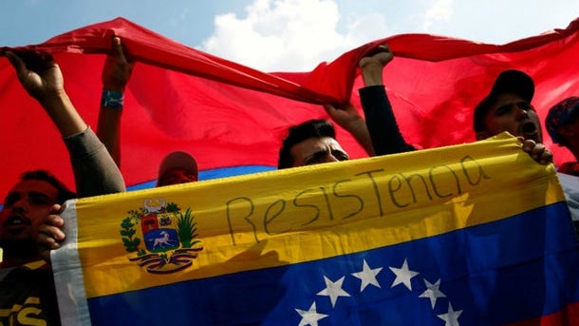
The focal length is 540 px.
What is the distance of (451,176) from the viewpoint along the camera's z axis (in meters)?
2.17

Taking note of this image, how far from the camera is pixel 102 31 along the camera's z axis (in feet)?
8.61

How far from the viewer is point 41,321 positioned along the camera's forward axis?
184 cm

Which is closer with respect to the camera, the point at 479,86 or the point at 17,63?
the point at 17,63

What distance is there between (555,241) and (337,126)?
1.99 m

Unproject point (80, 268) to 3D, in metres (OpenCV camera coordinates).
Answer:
(-0.70, 0.35, 1.82)

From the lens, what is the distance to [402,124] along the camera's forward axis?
3.64 meters

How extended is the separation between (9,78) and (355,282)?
2202 mm

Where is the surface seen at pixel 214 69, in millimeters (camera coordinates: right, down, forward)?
(-394, -486, 2844)

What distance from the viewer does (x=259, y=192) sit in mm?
2031

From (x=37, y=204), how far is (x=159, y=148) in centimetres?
103

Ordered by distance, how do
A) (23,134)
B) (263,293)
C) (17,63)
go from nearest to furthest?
(263,293)
(17,63)
(23,134)

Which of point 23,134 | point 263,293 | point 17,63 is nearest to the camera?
point 263,293

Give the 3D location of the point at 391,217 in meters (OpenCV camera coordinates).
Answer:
(0.39, 0.21, 2.07)

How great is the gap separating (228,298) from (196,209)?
34 cm

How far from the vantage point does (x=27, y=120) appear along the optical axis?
318 centimetres

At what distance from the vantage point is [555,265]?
81.3 inches

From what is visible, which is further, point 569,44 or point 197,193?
point 569,44

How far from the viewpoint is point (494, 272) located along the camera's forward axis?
6.72 feet

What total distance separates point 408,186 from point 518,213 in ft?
1.50

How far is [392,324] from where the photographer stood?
1.90 metres

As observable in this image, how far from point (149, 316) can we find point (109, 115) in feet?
3.84
